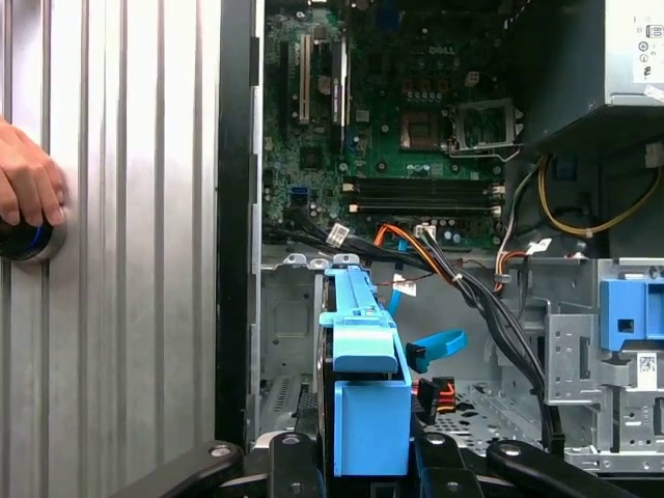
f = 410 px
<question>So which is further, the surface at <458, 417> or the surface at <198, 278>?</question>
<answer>surface at <198, 278></answer>
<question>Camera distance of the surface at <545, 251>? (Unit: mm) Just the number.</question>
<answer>339</answer>
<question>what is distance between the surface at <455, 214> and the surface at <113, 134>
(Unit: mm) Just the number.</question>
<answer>365</answer>
